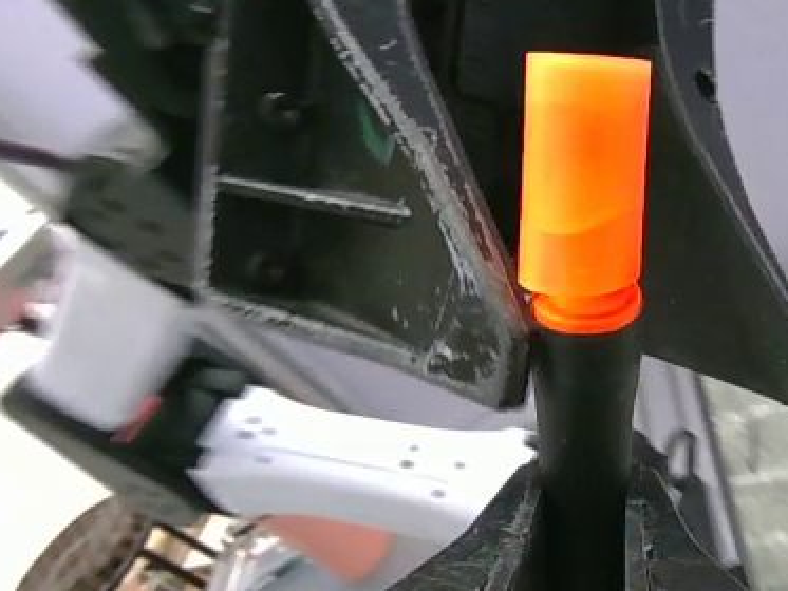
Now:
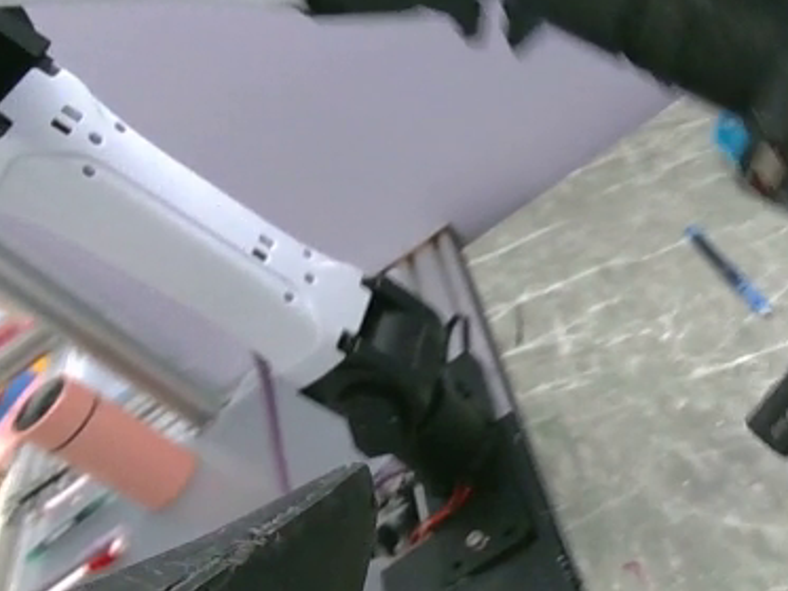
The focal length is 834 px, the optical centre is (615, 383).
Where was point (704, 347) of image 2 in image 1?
out of view
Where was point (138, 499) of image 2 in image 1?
[335, 572]
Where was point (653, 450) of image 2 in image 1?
out of view
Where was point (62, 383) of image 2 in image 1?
hidden
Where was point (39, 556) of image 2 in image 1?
out of view
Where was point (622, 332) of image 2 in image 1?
out of view
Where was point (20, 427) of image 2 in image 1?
hidden
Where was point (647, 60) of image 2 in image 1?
moved
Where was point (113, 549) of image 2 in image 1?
out of view
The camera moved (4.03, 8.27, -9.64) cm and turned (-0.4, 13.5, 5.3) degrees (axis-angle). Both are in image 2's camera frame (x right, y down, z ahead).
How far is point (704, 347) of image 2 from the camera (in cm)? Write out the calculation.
In image 1: out of view, so can't triangulate
Depth by eye ≈ 55.8 cm
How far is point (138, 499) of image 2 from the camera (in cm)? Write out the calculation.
In image 1: (335, 572)
Lens distortion: small
Without the rotation = (335, 572) rotated by (0.4, -13.5, -5.3) degrees = (116, 625)
Disparity in y = 625 − 499 = 126 px
Pixels from centre = 625 − 383 = 242 px
Depth = (focal length × move down − pixels from centre × move ahead) ÷ disparity = (834 × 8.27 − 242 × (-9.64)) ÷ 126 = (6897.18 − (-2332.88)) ÷ 126 = 9230.06 ÷ 126 = 73.3 cm
